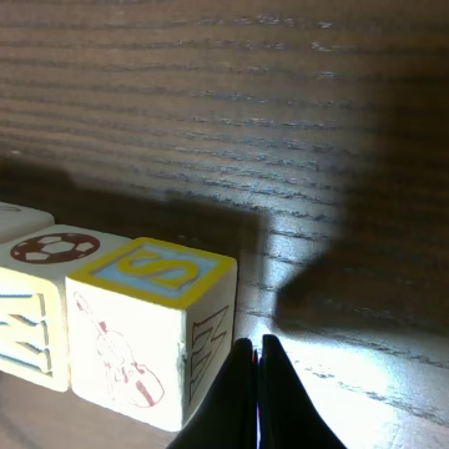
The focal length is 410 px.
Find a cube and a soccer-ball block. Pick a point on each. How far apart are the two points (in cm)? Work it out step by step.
Cube: pixel (151, 293), depth ~ 8.1 cm
Soccer-ball block: pixel (16, 273), depth ~ 8.9 cm
Gap in the image plane ~ 3.2 cm
Depth gap = 8.9 - 8.1 = 0.8 cm
Distance = sqrt(gap in the image plane**2 + depth gap**2) = sqrt(3.2**2 + 0.8**2) = 3.3 cm
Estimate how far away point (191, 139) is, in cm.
9.9
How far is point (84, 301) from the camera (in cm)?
8.3
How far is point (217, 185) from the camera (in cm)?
10.0
